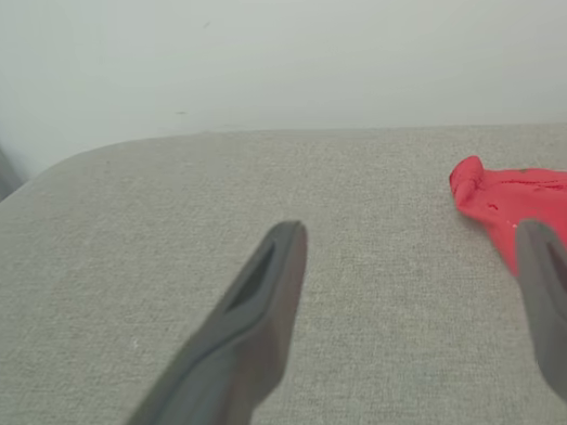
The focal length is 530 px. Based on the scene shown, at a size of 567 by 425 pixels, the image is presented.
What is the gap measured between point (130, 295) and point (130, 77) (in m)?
0.46

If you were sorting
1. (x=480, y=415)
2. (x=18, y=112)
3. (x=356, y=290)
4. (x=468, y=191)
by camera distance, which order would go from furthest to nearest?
1. (x=18, y=112)
2. (x=468, y=191)
3. (x=356, y=290)
4. (x=480, y=415)

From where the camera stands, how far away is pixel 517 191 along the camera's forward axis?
0.30m

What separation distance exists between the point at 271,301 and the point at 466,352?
0.573ft

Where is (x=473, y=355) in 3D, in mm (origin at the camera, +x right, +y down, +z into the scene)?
(84, 65, 230)

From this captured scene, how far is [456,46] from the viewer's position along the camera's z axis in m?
0.58

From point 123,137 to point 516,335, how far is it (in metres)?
0.65

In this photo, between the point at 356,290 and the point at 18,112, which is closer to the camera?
the point at 356,290

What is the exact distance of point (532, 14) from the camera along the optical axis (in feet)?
1.74

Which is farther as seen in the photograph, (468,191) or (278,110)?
(278,110)

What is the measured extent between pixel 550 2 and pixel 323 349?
47.6 cm

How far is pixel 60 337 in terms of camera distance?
0.31 m

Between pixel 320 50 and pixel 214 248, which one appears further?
pixel 320 50

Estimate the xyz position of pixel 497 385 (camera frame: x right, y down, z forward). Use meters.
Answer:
(0.090, 0.075, 0.215)

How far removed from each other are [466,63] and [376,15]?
0.12 metres

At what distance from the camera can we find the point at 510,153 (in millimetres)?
377

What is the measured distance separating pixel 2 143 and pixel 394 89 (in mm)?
543

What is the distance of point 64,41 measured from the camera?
711 millimetres

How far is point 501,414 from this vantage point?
0.20 m

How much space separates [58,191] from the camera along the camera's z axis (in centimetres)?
46.3

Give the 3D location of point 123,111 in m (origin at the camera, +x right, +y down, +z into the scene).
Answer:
(-0.198, -0.130, 0.749)

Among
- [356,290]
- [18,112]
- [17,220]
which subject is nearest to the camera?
[356,290]

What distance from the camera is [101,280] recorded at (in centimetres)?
34.1
